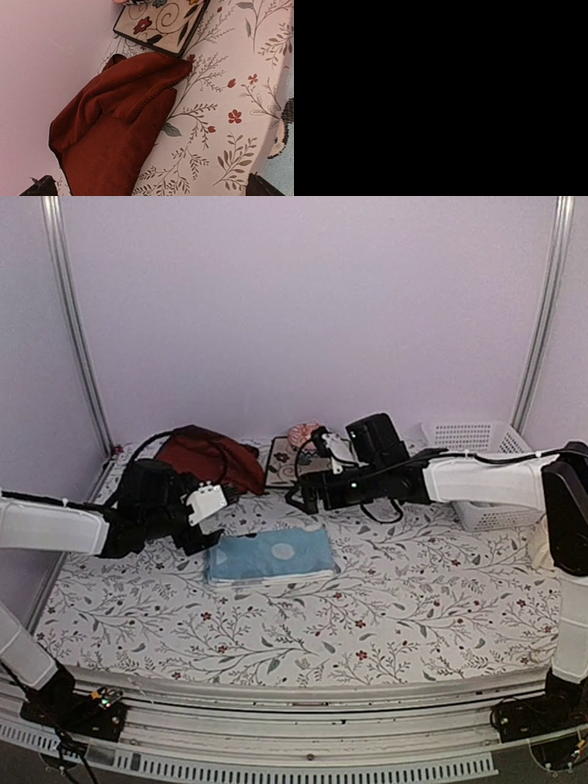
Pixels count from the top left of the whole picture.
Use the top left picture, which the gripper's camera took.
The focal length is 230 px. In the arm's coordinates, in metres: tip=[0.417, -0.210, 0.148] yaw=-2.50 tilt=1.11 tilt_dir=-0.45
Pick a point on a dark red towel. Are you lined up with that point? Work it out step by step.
Dark red towel: at (113, 146)
Spot straight below the gripper: (255, 179)
Offset right in the image ~ -0.213 m
Offset up in the image ~ 0.061 m
Image right, in the arm's axes = (cos(yaw), sin(yaw)) = (cos(-2.50), sin(-2.50)) = (-0.801, -0.598)
Image up, in the arm's axes = (-sin(yaw), cos(yaw)) = (0.598, -0.801)
Move = offset right * image right + offset up * image up = -0.213 * (-0.801, -0.598) + 0.061 * (0.598, -0.801) = (0.207, 0.079) m
Goal = tip + move = (0.417, -0.210) + (0.207, 0.079) = (0.624, -0.131) m
Length of the move = sqrt(0.207**2 + 0.079**2) = 0.222 m
Lined up (within 0.02 m)? 0.222 >= 0.02, so no
